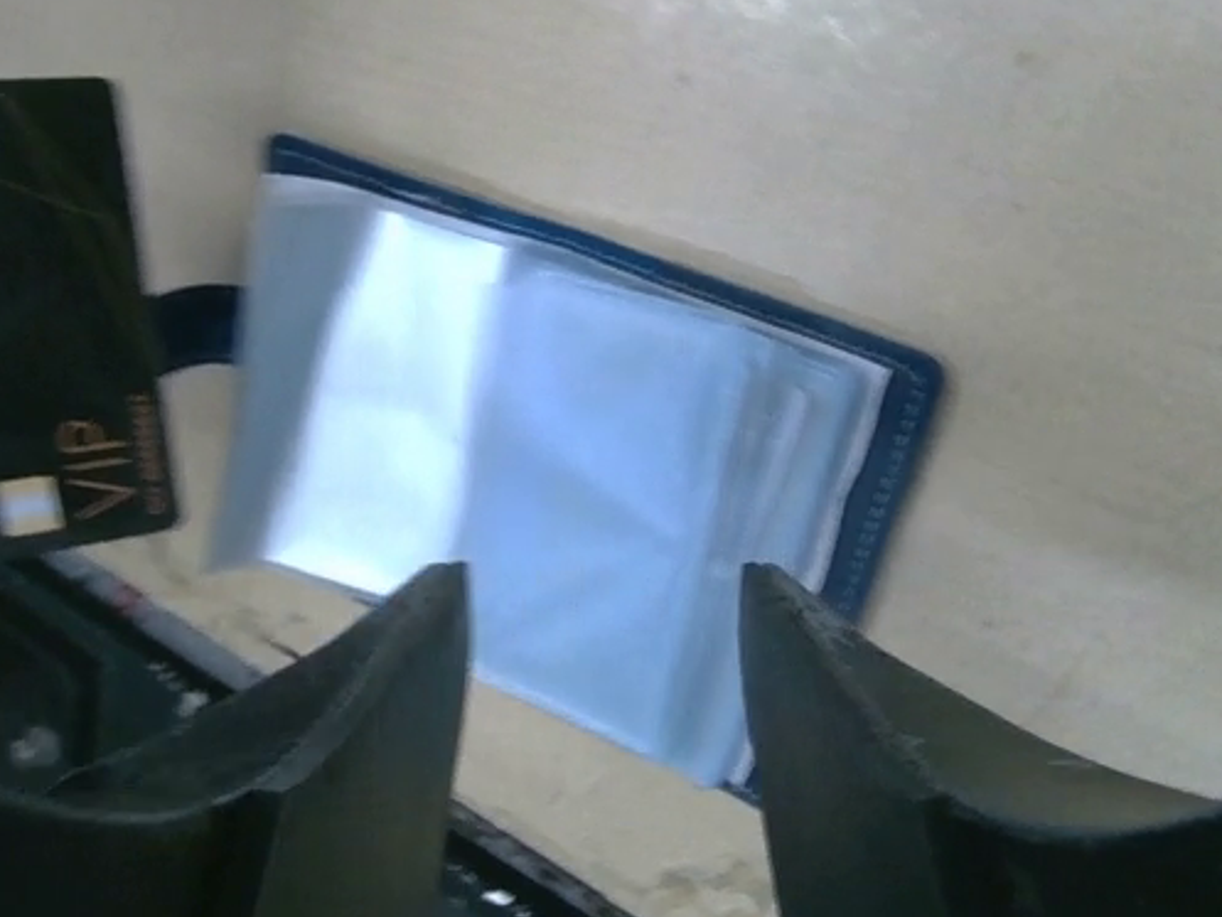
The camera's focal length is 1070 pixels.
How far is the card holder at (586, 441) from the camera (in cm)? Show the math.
Real span ≈ 14.6 cm
Opposite edges: (237, 363), (872, 588)
Apparent span = √((872 − 237)² + (588 − 363)²) = 674 px
Depth = focal length × real span / apparent span = 1070 × 14.6 / 674 = 23.2 cm
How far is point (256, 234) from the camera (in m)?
0.239
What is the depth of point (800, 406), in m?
0.202
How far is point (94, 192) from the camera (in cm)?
18.4
